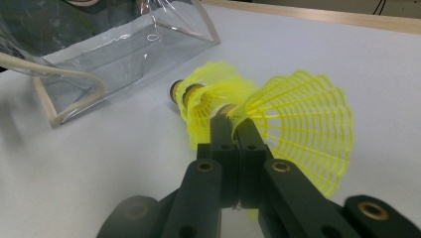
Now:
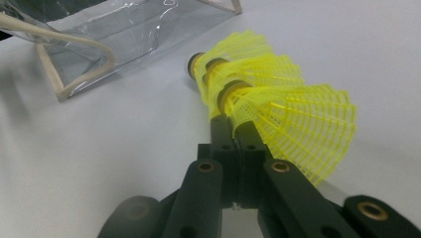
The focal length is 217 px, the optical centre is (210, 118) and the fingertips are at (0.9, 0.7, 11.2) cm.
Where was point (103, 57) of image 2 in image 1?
[94, 86]
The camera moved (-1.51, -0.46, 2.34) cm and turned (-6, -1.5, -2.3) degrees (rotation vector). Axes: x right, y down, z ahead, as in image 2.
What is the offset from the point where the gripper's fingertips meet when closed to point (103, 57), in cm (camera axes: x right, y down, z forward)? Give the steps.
Same point in image 1: (94, 86)
Lens distortion: small
Without the rotation = (94, 86) rotated by (6, 1.5, 2.3) degrees = (101, 58)
Shift in x = 101 − 103 = -2 px, too small to triangulate
Depth by eye ≈ 25.1 cm
Right of the camera ≈ -12.5 cm
Down from the camera ≈ -7.2 cm
Offset = (right, down, depth) − fingertips = (-12.5, -7.2, 25.1) − (0.9, 0.7, 11.2) = (-13.4, -7.9, 13.9) cm
Would closing now pinch that exact spot? no
